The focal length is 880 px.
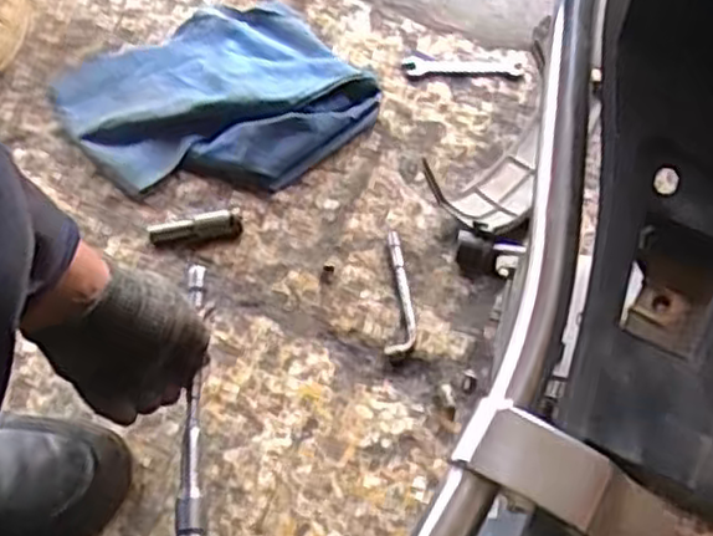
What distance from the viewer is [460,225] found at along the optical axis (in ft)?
2.45

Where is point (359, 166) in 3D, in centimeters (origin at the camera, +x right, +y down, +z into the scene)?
(0.3, -9.2, 79.3)

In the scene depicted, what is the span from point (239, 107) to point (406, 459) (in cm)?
34.2

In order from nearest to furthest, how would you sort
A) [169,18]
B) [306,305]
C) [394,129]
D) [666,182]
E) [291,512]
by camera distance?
1. [666,182]
2. [291,512]
3. [306,305]
4. [394,129]
5. [169,18]

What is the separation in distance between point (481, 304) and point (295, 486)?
8.28 inches

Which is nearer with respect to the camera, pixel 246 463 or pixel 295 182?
pixel 246 463

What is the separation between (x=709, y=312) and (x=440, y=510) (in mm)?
117

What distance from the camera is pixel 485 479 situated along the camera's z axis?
0.921ft

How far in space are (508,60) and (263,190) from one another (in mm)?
280

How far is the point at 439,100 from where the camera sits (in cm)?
84.0

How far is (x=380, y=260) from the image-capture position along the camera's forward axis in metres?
0.73

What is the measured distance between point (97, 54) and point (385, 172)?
1.052ft

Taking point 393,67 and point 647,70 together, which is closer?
point 647,70

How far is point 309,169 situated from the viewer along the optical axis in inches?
30.85

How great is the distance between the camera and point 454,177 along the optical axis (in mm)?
782

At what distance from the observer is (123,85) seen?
0.84 metres

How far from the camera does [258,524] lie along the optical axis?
61.7cm

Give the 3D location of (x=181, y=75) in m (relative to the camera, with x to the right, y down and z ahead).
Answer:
(-0.165, -0.182, 0.835)

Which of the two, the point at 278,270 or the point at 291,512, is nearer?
the point at 291,512

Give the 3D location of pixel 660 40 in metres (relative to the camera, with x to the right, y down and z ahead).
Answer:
(0.110, -0.083, 0.315)

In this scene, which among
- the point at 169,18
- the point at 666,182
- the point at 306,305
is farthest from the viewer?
the point at 169,18

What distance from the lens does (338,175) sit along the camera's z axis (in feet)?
2.59

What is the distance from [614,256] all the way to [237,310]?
44.6cm
